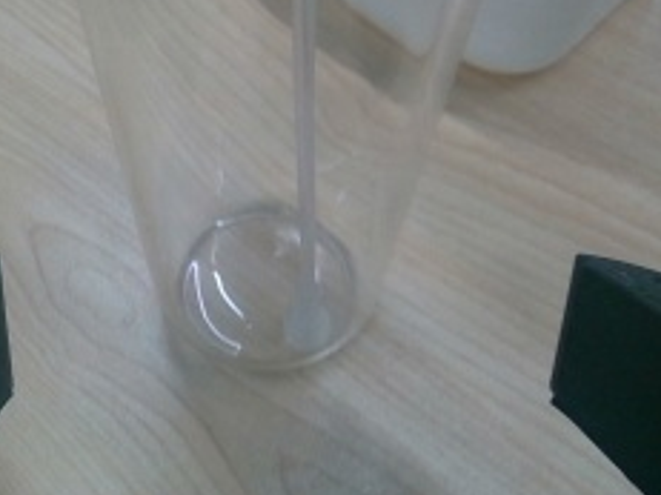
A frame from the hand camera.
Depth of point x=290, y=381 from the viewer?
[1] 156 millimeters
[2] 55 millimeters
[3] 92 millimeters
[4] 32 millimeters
[1]
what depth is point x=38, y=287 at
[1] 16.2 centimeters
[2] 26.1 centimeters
[1]
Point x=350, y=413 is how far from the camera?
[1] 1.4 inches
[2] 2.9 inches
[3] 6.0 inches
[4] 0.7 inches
[3]
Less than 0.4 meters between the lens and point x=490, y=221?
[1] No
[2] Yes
[2]
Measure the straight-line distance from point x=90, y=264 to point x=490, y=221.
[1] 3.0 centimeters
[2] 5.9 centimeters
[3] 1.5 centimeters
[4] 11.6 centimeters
[4]
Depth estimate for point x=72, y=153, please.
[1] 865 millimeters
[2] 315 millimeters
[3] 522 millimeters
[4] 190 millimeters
[4]
